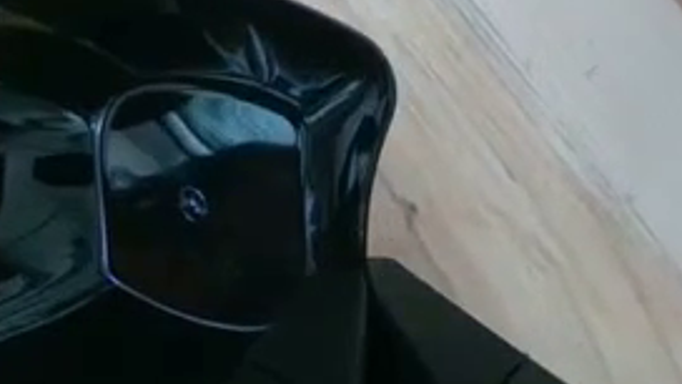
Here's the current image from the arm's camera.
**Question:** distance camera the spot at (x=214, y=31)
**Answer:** approximately 124 mm

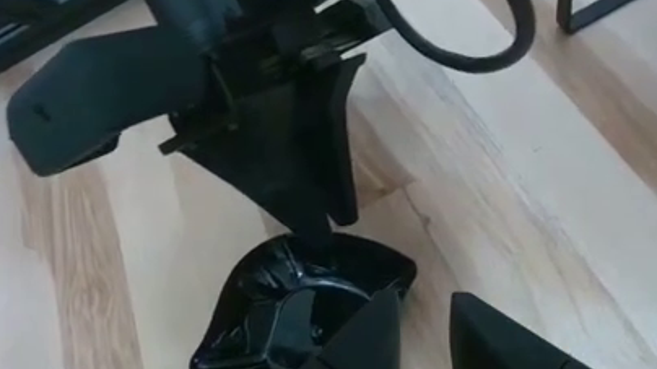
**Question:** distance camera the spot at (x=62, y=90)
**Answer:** approximately 157 mm

